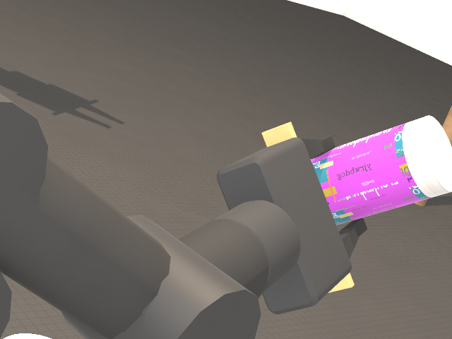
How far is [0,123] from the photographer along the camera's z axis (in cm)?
31.5

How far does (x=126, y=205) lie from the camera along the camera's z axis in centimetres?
100.6

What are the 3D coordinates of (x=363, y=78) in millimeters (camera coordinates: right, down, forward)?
(428, -283, 2629)

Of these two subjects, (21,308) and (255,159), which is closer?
(255,159)

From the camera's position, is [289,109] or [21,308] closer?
[21,308]

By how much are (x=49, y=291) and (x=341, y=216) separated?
0.972ft

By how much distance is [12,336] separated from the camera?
0.62m

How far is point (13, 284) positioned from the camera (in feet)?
2.45

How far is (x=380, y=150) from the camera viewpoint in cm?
58.6

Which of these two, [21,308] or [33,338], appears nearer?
[33,338]

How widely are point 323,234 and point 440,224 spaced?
2.988 feet

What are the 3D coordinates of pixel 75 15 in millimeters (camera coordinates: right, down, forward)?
(-351, -358, 1967)

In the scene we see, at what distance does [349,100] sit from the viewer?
218.5 centimetres

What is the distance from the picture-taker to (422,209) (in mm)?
1452

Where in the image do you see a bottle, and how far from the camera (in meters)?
(386, 170), 0.580 meters

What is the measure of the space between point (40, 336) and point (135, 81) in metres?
1.00

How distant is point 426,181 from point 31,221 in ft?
1.03

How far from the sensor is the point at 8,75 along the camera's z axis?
4.388 ft
